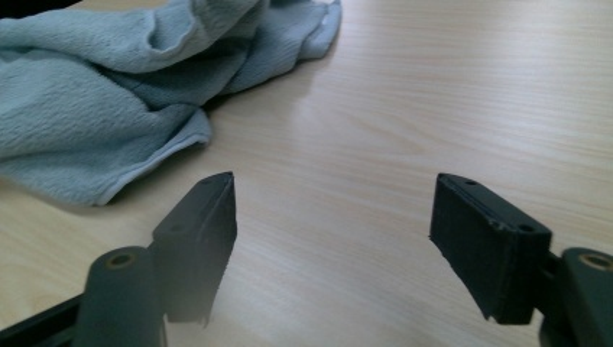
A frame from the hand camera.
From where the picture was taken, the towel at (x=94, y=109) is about 7.7 inches away.
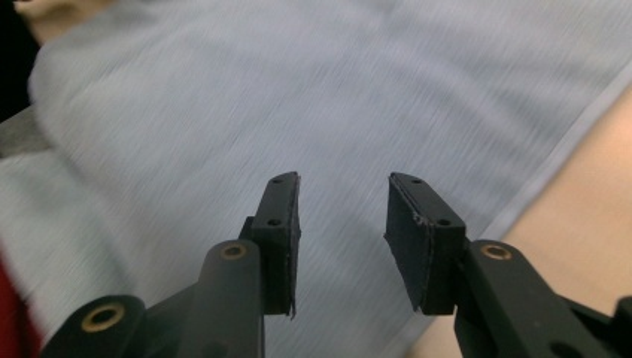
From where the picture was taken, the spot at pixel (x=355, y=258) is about 5.8 inches away.
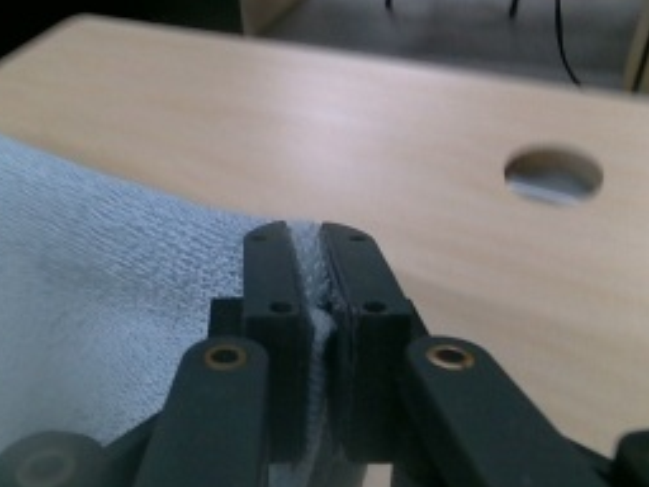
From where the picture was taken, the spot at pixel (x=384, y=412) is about 3.2 inches away.
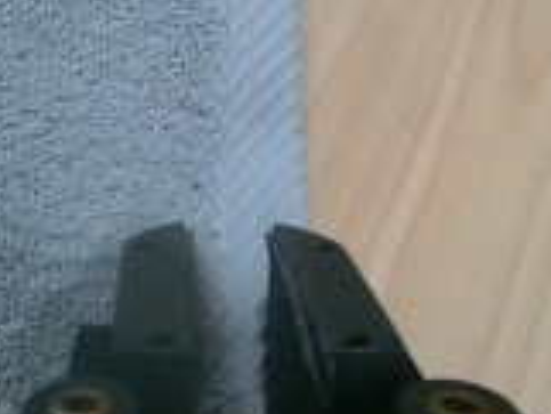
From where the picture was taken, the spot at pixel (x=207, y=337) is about 4.2 inches away.
